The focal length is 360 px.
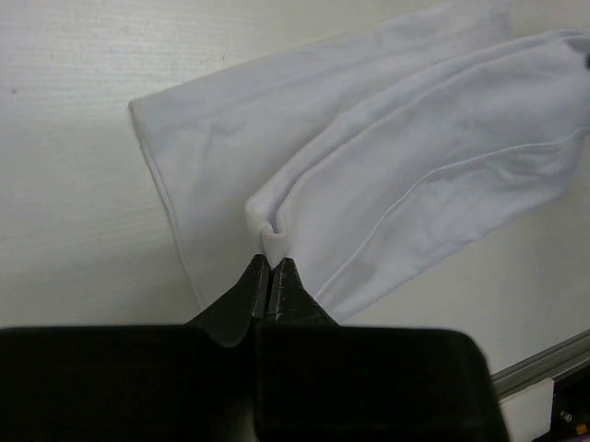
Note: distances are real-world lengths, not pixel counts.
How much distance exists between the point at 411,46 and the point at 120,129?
0.706 feet

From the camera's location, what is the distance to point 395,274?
29.6 cm

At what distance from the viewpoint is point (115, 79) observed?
0.20m

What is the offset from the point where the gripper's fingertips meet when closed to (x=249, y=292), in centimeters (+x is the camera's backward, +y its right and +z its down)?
(4.8, -0.5, 0.2)

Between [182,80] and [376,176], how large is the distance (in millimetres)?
143

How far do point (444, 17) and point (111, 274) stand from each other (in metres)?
0.30

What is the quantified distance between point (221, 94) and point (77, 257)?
12.6 centimetres

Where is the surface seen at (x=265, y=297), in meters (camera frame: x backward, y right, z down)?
(-0.100, -0.006, 0.020)

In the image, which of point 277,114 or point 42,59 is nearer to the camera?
point 42,59

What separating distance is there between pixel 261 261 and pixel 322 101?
0.503ft

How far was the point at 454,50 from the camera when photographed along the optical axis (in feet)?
0.93

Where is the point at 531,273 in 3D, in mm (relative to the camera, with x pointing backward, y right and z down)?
(-377, 256, 52)

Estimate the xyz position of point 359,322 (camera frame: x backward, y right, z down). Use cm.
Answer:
(-29.3, 5.8, 8.0)

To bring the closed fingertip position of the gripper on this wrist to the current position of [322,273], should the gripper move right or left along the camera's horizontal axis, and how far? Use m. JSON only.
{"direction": "right", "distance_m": 0.029}

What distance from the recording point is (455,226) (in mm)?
313

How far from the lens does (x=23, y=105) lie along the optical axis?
7.12 inches

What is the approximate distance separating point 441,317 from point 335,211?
16.7 centimetres

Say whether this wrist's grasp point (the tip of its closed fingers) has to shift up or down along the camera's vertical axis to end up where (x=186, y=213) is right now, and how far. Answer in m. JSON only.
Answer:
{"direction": "up", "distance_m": 0.024}

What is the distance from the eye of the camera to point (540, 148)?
0.32 meters

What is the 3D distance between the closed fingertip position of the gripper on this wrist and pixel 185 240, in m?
0.10

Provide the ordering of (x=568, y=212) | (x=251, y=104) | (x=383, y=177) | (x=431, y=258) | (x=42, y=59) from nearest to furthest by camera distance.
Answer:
(x=42, y=59)
(x=251, y=104)
(x=383, y=177)
(x=431, y=258)
(x=568, y=212)

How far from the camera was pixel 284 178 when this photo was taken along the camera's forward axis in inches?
9.06

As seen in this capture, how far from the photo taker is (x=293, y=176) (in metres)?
0.23

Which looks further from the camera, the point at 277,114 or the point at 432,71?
the point at 432,71

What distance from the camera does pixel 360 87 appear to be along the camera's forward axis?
0.841 ft

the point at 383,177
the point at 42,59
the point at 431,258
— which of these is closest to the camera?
the point at 42,59

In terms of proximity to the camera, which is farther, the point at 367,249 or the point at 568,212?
the point at 568,212
